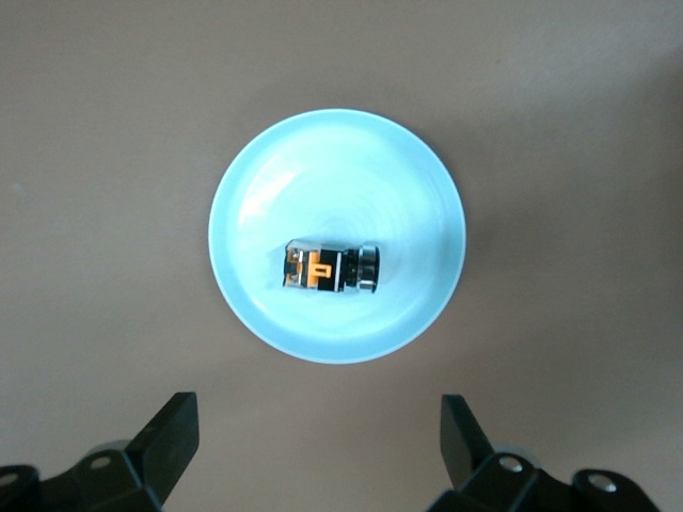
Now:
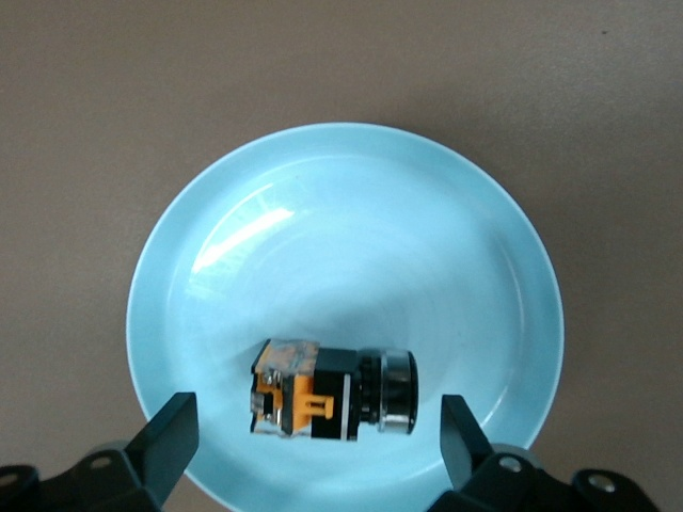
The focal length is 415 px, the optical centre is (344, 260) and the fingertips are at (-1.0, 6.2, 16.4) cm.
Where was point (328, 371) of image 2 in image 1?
[328, 250]
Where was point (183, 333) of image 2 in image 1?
[240, 235]
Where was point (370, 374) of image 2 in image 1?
[353, 257]
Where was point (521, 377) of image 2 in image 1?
[441, 271]
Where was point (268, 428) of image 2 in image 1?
[293, 284]
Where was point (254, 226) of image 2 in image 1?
[286, 170]
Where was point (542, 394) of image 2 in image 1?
[450, 279]
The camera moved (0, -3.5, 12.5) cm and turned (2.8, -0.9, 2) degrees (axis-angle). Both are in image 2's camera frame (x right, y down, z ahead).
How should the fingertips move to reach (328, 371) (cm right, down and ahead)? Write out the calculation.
Match in image 1: (328, 250)
Lens distortion: small
Without the rotation = (328, 250) rotated by (-2.8, 0.9, -2) degrees = (335, 271)
Parallax in y = 271 - 371 = -100 px
Pixels from centre = 271 - 260 = 11 px
Depth = (focal length * move down - pixels from centre * move ahead) / parallax = (415 * (-3.5) - 11 * 12.5) / (-100) = (-1452.5 - 137.5) / (-100) = -1590 / (-100) = 15.9 cm
Right of the camera = (x - centre x) * depth / focal length = (328 - 344) * 15.9 / 415 = -0.6 cm
Down from the camera = (y - centre y) * depth / focal length = (371 - 260) * 15.9 / 415 = 4.3 cm
Offset = (right, down, depth) - fingertips = (-0.6, 4.3, 15.9) - (-1.0, 6.2, 16.4) = (0.4, -1.9, -0.5) cm
Between the fingers? no
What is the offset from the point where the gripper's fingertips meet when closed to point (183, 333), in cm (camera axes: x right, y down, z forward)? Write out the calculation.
Match in image 1: (240, 235)
Lens distortion: small
Without the rotation = (240, 235) rotated by (-2.8, 0.9, -2) degrees = (247, 259)
Parallax in y = 259 - 333 = -74 px
Pixels from centre = 259 - 260 = -1 px
Depth = (focal length * move down - pixels from centre * move ahead) / parallax = (415 * (-3.5) - (-1) * 12.5) / (-74) = (-1452.5 - (-12.5)) / (-74) = -1440 / (-74) = 19.5 cm
Right of the camera = (x - centre x) * depth / focal length = (183 - 344) * 19.5 / 415 = -7.6 cm
Down from the camera = (y - centre y) * depth / focal length = (333 - 260) * 19.5 / 415 = 3.4 cm
Offset = (right, down, depth) - fingertips = (-7.6, 3.4, 19.5) - (-1.0, 6.2, 16.4) = (-6.6, -2.8, 3.1) cm
Between the fingers? no
